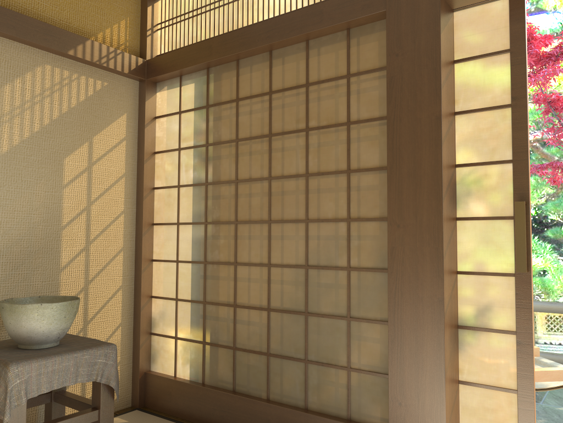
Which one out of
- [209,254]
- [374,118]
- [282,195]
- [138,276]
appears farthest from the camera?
[138,276]

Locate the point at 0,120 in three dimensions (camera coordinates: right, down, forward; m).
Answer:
(-1.54, -0.50, 2.66)

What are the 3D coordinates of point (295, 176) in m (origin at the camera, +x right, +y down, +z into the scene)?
(0.08, -0.19, 2.70)

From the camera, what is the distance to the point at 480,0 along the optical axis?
88.4 inches

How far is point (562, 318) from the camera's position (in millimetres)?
7235

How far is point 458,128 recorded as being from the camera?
2.31 metres

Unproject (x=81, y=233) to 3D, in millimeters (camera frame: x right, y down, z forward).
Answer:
(-1246, 138, 3032)

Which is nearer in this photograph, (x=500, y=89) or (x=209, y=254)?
(x=500, y=89)

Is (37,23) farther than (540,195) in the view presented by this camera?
No

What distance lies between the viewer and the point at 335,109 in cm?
258

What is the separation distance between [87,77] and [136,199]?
85 cm

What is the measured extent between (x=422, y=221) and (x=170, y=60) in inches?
79.7

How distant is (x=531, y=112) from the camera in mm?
7556

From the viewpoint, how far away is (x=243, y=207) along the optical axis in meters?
2.92

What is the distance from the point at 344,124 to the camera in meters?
2.54

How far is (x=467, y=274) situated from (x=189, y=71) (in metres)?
2.13

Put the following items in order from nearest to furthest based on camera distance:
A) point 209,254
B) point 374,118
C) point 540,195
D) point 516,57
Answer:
point 516,57, point 374,118, point 209,254, point 540,195

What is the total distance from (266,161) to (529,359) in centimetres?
165

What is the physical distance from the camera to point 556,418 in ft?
11.1

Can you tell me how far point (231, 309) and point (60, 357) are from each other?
1010 mm

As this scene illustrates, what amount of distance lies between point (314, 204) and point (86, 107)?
1.61 metres

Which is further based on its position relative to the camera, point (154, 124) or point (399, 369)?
point (154, 124)

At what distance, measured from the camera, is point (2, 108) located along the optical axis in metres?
2.68
